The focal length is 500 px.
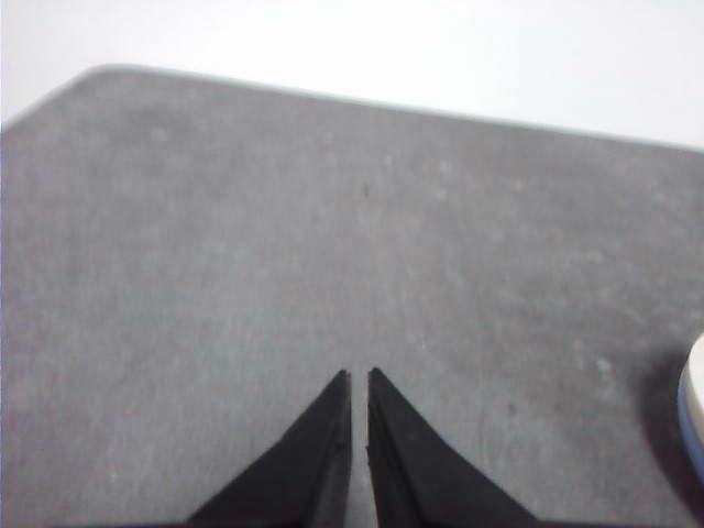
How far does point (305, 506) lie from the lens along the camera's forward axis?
0.07 meters

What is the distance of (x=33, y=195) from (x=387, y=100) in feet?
1.56

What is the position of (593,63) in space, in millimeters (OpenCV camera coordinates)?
(324, -280, 699)

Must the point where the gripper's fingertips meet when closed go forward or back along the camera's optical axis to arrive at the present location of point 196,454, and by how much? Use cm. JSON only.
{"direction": "forward", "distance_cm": 10.7}

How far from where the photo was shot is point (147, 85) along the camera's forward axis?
634 millimetres

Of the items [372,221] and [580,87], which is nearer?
[372,221]

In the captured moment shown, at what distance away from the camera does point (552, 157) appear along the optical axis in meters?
0.64

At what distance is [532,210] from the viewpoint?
0.50 meters

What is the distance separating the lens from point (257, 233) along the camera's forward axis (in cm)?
39.0

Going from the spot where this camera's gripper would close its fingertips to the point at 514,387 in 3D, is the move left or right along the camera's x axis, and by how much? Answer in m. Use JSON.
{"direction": "right", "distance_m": 0.090}

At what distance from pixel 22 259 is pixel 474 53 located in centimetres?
59.2

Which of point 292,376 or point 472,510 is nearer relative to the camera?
point 472,510

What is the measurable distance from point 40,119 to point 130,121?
0.08 m

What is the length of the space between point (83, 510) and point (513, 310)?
0.28 metres

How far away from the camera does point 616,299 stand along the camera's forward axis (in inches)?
15.38

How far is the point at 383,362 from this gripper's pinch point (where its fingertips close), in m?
0.18

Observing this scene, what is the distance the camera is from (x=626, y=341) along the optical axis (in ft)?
1.15

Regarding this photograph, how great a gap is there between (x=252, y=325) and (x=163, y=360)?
0.179ft

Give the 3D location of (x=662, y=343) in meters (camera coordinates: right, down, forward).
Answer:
(0.213, 0.056, 0.353)

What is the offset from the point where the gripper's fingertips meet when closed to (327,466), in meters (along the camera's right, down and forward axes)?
(-0.007, 0.005, -0.038)

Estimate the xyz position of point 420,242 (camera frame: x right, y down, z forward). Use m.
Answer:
(0.051, -0.018, 0.418)

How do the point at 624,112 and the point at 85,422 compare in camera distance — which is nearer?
the point at 85,422

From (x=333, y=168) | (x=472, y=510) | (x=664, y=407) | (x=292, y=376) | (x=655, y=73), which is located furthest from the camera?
(x=655, y=73)

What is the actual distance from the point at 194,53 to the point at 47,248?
0.43 meters

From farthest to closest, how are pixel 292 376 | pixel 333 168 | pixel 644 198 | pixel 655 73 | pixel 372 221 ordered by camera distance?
pixel 655 73
pixel 644 198
pixel 333 168
pixel 372 221
pixel 292 376

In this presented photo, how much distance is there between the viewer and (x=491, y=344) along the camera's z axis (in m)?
0.32

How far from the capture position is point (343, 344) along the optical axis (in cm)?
30.3
